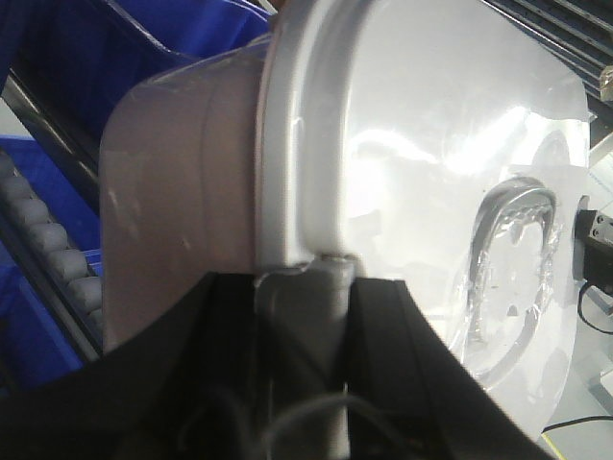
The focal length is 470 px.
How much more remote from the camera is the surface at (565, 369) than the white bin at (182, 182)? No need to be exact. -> ~18 centimetres
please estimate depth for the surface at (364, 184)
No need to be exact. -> ~11 centimetres
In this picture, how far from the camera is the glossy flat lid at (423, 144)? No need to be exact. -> ~14 centimetres
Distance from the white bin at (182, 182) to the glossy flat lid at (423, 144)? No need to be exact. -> ~7 centimetres
